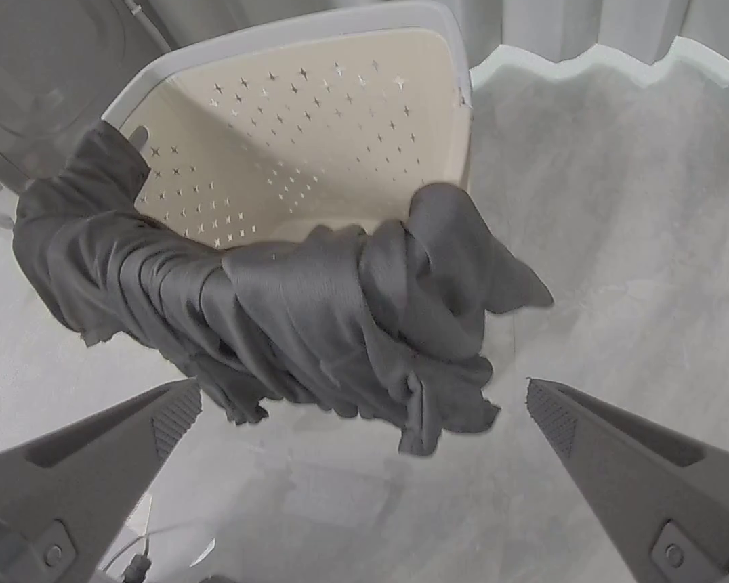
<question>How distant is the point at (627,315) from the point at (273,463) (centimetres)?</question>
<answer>roughly 53.1 centimeters</answer>
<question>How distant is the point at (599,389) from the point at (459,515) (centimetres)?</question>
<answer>roughly 23.2 centimeters</answer>
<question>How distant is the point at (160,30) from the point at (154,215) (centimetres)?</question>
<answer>roughly 48.4 centimeters</answer>
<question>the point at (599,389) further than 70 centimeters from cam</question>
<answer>no</answer>
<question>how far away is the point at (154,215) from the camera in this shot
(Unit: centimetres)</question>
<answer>roughly 39.8 centimeters</answer>
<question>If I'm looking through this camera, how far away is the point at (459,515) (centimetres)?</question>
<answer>roughly 40.8 centimeters</answer>
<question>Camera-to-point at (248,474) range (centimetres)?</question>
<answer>roughly 49.4 centimeters</answer>
